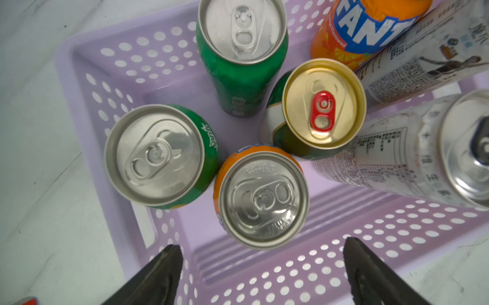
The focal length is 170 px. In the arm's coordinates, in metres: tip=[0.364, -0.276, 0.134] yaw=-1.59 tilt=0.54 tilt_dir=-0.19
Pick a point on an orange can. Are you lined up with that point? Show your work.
Orange can: at (263, 197)
Where the gripper would land: (252, 245)
Gap right in the image ~ 0.005 m
Gap up in the image ~ 0.026 m
Image right, in the arm's axes = (cos(yaw), sin(yaw)) = (cos(-1.59), sin(-1.59)) = (-0.019, -1.000)
Image up, in the arm's axes = (-sin(yaw), cos(yaw)) = (1.000, -0.019)
Move = gap right * image right + gap up * image up = 0.005 * (-0.019, -1.000) + 0.026 * (1.000, -0.019) = (0.026, -0.005) m
Target = tip + move = (0.364, -0.276) + (0.026, -0.005) = (0.390, -0.281) m
Distance to move = sqrt(0.026**2 + (-0.005)**2) = 0.026 m
Lined up (within 0.02 m)? 0.026 >= 0.02, so no
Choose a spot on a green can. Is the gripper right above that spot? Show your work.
Green can: at (156, 155)
Where the gripper would land: (252, 245)
Gap right in the image ~ -0.056 m
Gap up in the image ~ 0.049 m
Image right, in the arm's axes = (cos(yaw), sin(yaw)) = (cos(-1.59), sin(-1.59)) = (-0.019, -1.000)
Image up, in the arm's axes = (-sin(yaw), cos(yaw)) = (1.000, -0.019)
Move = gap right * image right + gap up * image up = -0.056 * (-0.019, -1.000) + 0.049 * (1.000, -0.019) = (0.050, 0.055) m
Target = tip + move = (0.364, -0.276) + (0.050, 0.055) = (0.414, -0.221) m
Distance to move = sqrt(0.050**2 + 0.055**2) = 0.074 m
Lined up (within 0.02 m)? 0.074 >= 0.02, so no
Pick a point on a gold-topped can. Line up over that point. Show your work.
Gold-topped can: at (323, 103)
Where the gripper would land: (252, 245)
Gap right in the image ~ 0.042 m
Gap up in the image ~ 0.079 m
Image right, in the arm's axes = (cos(yaw), sin(yaw)) = (cos(-1.59), sin(-1.59)) = (-0.019, -1.000)
Image up, in the arm's axes = (-sin(yaw), cos(yaw)) = (1.000, -0.019)
Move = gap right * image right + gap up * image up = 0.042 * (-0.019, -1.000) + 0.079 * (1.000, -0.019) = (0.078, -0.044) m
Target = tip + move = (0.364, -0.276) + (0.078, -0.044) = (0.442, -0.320) m
Distance to move = sqrt(0.078**2 + (-0.044)**2) = 0.090 m
Already lined up (within 0.02 m)? 0.090 >= 0.02, so no
